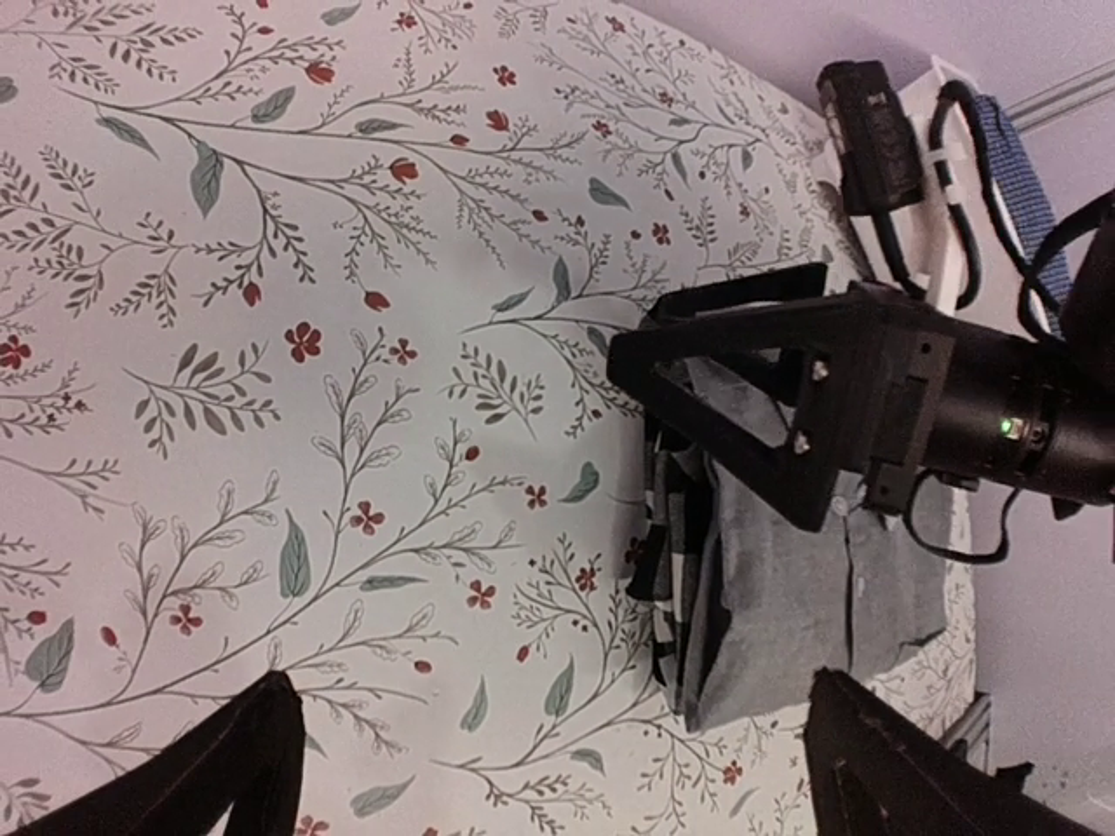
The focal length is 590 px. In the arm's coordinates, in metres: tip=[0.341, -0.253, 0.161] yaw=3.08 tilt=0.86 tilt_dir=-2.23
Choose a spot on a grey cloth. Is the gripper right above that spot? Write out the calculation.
Grey cloth: at (791, 601)
Spot straight below the gripper: (342, 614)
Gap right in the image ~ 0.186 m
Gap up in the image ~ 0.000 m
Image right, in the arm's axes = (cos(yaw), sin(yaw)) = (cos(3.08), sin(3.08)) = (-0.998, 0.062)
Image up, in the arm's axes = (-sin(yaw), cos(yaw)) = (-0.062, -0.998)
Move = gap right * image right + gap up * image up = 0.186 * (-0.998, 0.062) + 0.000 * (-0.062, -0.998) = (-0.186, 0.012) m
New position = tip + move = (0.341, -0.253) + (-0.186, 0.012) = (0.155, -0.241) m
Distance to move = sqrt((-0.186)**2 + 0.012**2) = 0.186 m
Lined up (within 0.02 m)? 0.186 >= 0.02, so no
